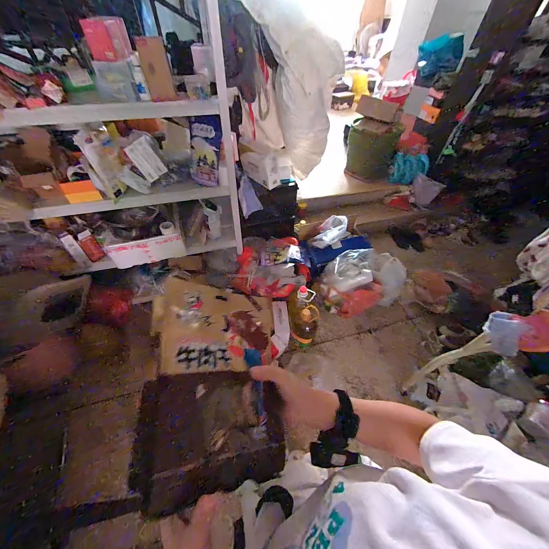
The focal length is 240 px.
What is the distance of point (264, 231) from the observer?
176.0 centimetres

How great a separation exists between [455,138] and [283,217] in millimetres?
1809

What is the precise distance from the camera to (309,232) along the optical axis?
182.1cm

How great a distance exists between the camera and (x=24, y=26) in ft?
3.582

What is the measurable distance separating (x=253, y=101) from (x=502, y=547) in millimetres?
1740

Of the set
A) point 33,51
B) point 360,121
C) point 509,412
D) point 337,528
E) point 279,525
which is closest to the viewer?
point 337,528

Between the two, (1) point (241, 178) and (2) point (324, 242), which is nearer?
(1) point (241, 178)

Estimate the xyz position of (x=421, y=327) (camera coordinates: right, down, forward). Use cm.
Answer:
(102.3, 36.9, 166.2)

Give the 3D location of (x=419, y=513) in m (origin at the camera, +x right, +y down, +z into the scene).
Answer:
(0.114, 0.188, 0.188)

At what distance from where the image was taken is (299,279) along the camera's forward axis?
5.282 feet

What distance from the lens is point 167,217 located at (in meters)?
1.378

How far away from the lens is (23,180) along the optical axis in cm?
111.2

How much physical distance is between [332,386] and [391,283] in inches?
33.00

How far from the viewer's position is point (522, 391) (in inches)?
43.70

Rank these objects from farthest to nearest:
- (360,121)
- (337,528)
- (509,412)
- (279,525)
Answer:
(360,121)
(509,412)
(279,525)
(337,528)

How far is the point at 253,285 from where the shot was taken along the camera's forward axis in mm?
1584

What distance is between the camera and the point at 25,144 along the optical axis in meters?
1.097

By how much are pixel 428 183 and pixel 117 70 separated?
8.052 ft

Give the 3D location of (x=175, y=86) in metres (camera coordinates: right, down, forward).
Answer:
(-0.397, -0.750, 0.954)

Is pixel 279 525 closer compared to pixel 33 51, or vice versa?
pixel 279 525

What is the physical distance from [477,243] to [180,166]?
2.094 meters

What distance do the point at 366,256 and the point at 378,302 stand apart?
33.5 centimetres

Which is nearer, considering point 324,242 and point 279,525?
point 279,525
